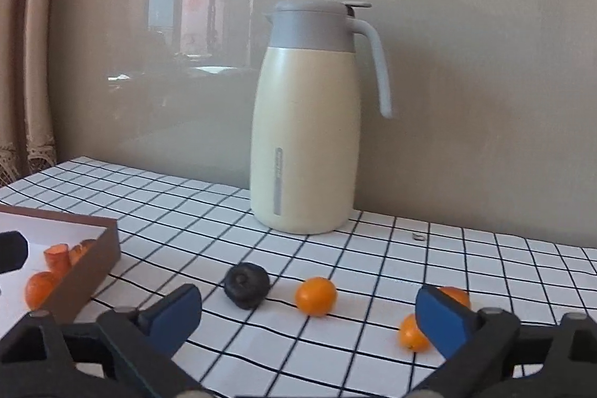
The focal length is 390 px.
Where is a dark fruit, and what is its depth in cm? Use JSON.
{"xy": [246, 284], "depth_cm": 33.1}
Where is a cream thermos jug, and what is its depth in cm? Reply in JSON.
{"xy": [307, 134], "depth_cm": 42.3}
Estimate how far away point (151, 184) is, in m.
0.584
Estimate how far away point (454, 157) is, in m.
0.507
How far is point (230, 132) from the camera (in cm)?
60.1
